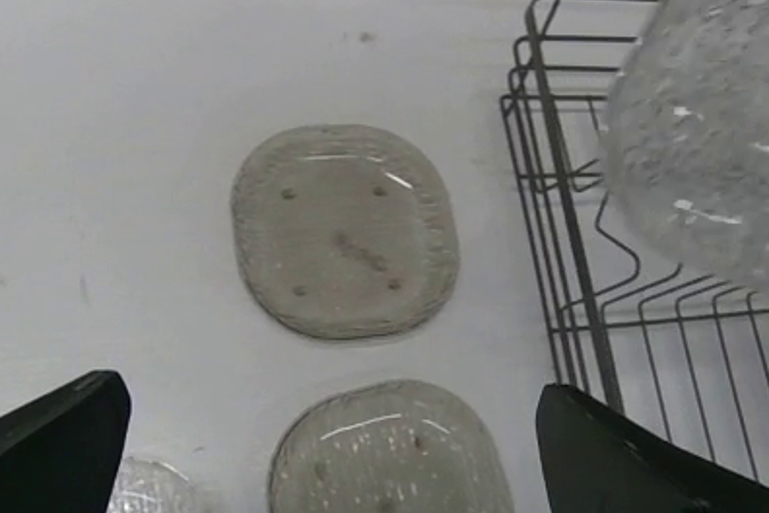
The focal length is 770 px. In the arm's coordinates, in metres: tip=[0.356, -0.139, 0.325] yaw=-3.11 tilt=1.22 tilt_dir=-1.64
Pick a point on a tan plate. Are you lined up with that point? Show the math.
Tan plate: pixel (344, 222)
Where the gripper would land if lowered straight down: (207, 505)
Gap right in the image ~ 0.077 m
Gap up in the image ~ 0.183 m
Image right, in the arm's axes = (cos(yaw), sin(yaw)) = (cos(-3.11), sin(-3.11)) = (-1.000, -0.032)
Image up, in the arm's axes = (-sin(yaw), cos(yaw)) = (0.032, -1.000)
Move = gap right * image right + gap up * image up = 0.077 * (-1.000, -0.032) + 0.183 * (0.032, -1.000) = (-0.071, -0.185) m
Goal = tip + move = (0.356, -0.139) + (-0.071, -0.185) = (0.285, -0.324) m
Distance to move = sqrt((-0.071)**2 + (-0.185)**2) = 0.198 m
Lined up (within 0.02 m)? 0.198 >= 0.02, so no
